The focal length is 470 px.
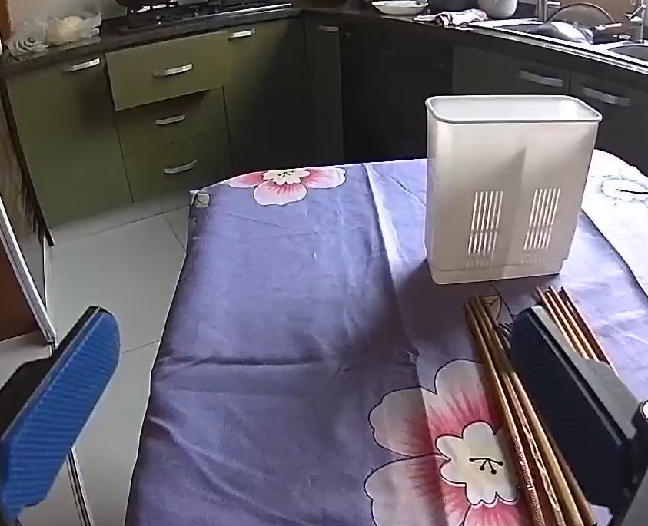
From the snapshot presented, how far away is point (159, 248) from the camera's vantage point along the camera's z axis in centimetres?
177.7

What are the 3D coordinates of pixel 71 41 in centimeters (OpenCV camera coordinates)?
(-102.9, -85.6, 156.0)

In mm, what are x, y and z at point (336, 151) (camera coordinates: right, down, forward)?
(55, -485, 2024)

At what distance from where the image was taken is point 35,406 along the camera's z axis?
0.074 meters

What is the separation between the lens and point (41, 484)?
0.239ft

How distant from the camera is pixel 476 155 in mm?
339

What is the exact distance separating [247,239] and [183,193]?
1600 millimetres

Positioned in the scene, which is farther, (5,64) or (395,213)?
(5,64)

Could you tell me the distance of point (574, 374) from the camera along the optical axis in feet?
0.273

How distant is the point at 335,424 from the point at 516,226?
0.218m

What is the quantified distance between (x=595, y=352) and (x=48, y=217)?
1.957 meters

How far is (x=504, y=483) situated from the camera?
0.847 feet

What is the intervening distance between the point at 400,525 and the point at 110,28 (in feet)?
6.700

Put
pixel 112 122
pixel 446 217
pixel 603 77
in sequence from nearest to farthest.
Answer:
1. pixel 446 217
2. pixel 603 77
3. pixel 112 122

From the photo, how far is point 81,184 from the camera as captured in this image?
1724 mm

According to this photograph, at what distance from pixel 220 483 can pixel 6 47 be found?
78.08 inches

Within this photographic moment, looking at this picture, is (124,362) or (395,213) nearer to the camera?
(395,213)

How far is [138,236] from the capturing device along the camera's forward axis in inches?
72.73

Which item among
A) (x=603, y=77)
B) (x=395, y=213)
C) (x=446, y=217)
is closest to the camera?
(x=446, y=217)

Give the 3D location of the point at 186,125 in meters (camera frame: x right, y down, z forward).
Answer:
(-0.564, -0.549, 1.812)

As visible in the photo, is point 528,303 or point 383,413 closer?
point 383,413

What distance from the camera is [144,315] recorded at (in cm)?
146.9

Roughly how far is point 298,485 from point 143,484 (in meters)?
0.100
